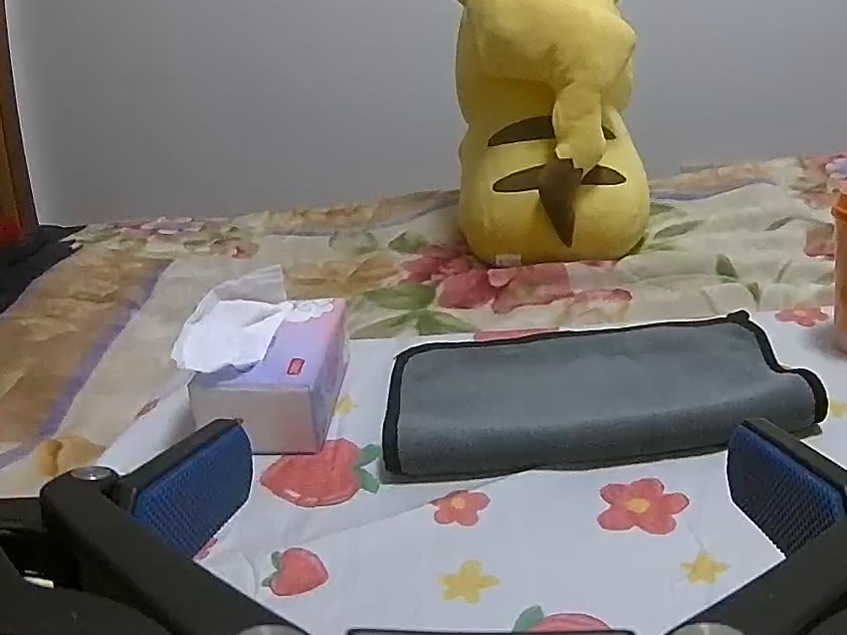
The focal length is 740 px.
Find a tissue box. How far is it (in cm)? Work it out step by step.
Position in the image: (286, 399)
Opposite edges: (265, 354), (320, 447)
Apparent size = √((320 − 265)² + (447 − 354)²) = 108 px
True size ≈ 7.4 cm
Distance from the camera = focal length × true size ÷ apparent size = 740 × 7.4 ÷ 108 = 50.7 cm
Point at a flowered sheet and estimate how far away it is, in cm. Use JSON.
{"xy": [70, 367], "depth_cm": 62.3}
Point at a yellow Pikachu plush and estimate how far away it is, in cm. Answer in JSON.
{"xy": [550, 170], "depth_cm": 82.5}
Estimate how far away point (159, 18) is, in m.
1.717
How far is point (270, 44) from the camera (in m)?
1.768
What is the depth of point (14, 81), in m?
1.722
